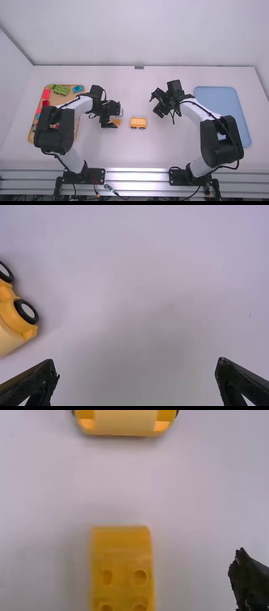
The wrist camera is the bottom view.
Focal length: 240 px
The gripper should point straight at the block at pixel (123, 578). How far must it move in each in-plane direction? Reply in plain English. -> 0.7 cm right and 2.0 cm down.
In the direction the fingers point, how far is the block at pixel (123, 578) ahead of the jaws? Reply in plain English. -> About 1.3 cm, forward only.
